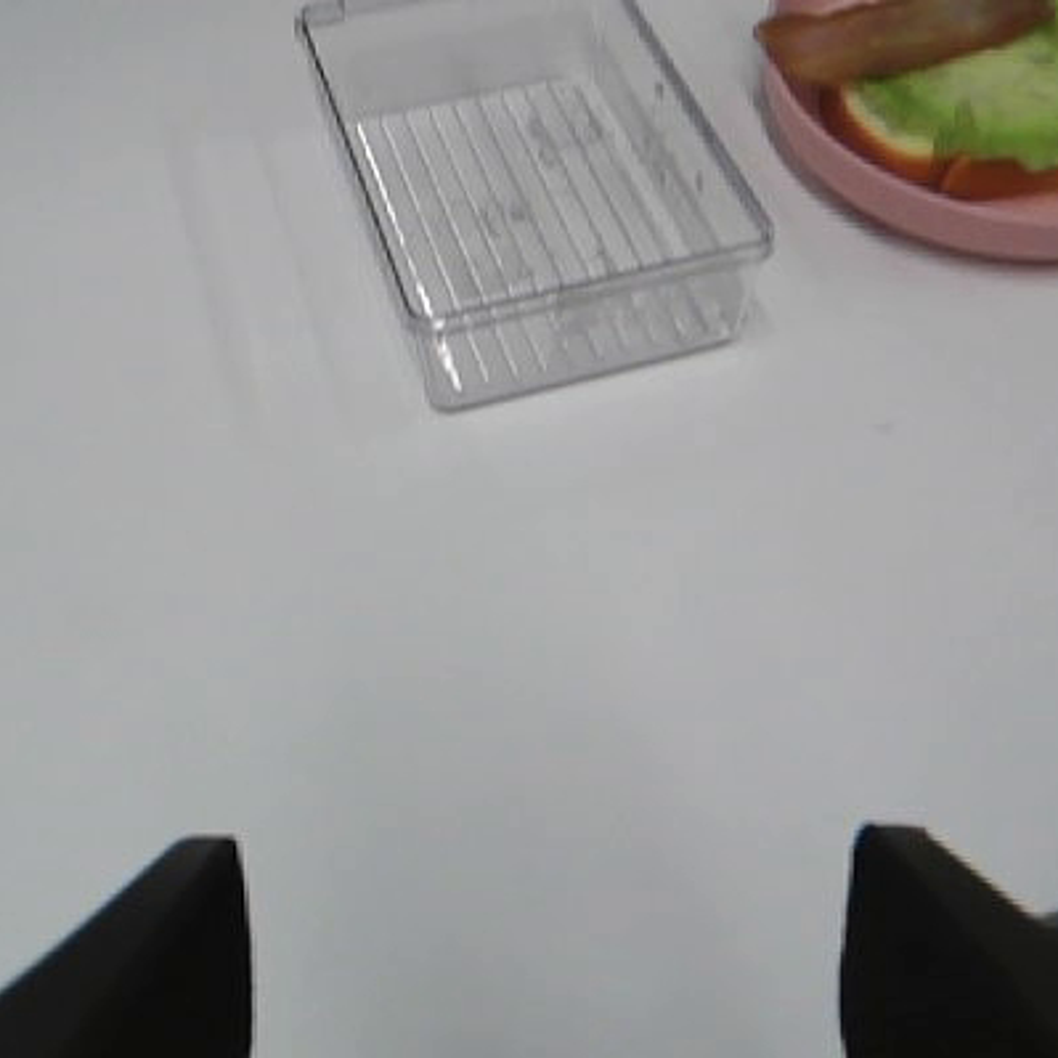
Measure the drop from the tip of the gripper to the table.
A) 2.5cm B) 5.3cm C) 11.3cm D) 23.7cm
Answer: D) 23.7cm
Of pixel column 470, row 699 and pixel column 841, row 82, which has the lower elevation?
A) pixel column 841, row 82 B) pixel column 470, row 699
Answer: B) pixel column 470, row 699
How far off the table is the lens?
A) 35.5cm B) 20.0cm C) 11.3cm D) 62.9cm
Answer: A) 35.5cm
